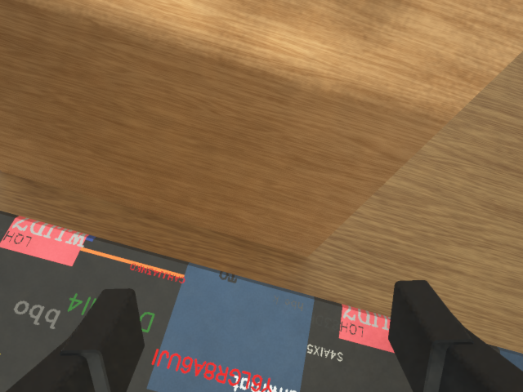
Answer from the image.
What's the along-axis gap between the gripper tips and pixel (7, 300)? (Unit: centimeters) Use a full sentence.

Along the gripper's pointing direction, pixel (7, 300) lies ahead of the fingertips by 3.1 cm.

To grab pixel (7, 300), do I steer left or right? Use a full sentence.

To reach pixel (7, 300), the hand has to go left.

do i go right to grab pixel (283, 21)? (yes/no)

yes

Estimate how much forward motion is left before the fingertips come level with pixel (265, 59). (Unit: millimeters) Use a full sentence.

The along-axis distance from the fingertips to pixel (265, 59) works out to 425 mm.

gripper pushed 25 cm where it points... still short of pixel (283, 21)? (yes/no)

yes

